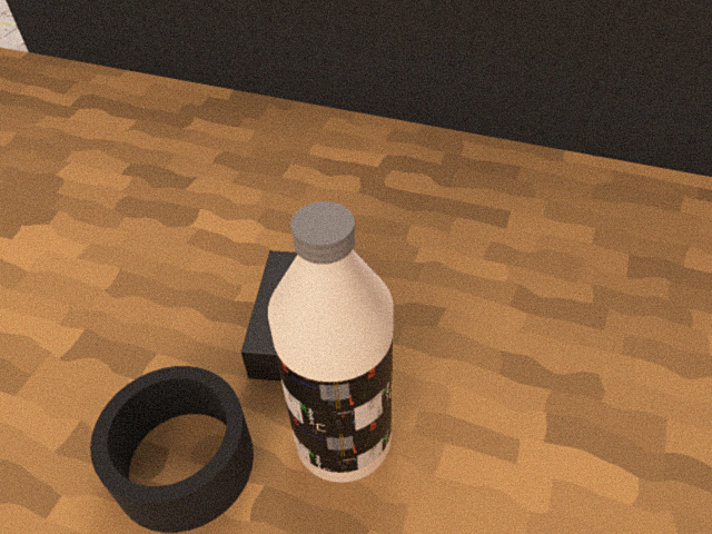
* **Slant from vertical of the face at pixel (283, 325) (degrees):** 27°
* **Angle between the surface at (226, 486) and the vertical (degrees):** 0°
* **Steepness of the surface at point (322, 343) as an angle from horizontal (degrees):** 63°
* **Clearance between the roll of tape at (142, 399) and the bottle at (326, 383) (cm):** 3.0 centimeters
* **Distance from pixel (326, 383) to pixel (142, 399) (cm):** 16.5 centimeters
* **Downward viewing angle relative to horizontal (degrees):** 48°
